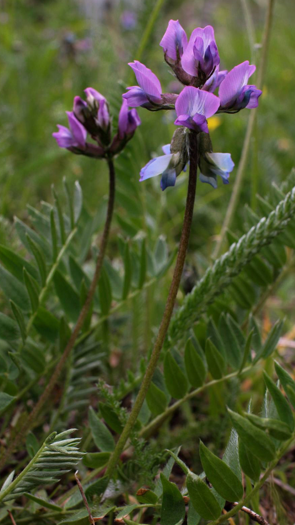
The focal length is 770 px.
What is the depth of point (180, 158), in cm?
15.7
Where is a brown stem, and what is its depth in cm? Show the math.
Location: (166, 309)
Endpoints: (108, 474), (194, 135)
Size in the image = √((194 - 108)² + (474 - 135)²) = 350 px
Physical size ≈ 7.3 cm
Distance = focal length · physical size / size in the image = 770 · 7.3 / 350 = 16.1 cm
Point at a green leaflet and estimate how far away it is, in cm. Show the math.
Location: (221, 475)
Endpoints: (200, 442), (239, 500)
Size in the image = √((239 - 200)² + (500 - 442)²) = 70 px
Physical size ≈ 1.4 cm
Distance = focal length · physical size / size in the image = 770 · 1.4 / 70 = 15.4 cm
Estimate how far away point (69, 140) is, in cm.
18.8
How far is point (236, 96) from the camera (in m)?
0.16
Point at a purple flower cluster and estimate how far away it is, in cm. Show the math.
Location: (192, 99)
Endpoints: (174, 184), (196, 28)
Size in the image = √((196 - 174)² + (184 - 28)²) = 158 px
Physical size ≈ 3.2 cm
Distance = focal length · physical size / size in the image = 770 · 3.2 / 158 = 15.6 cm
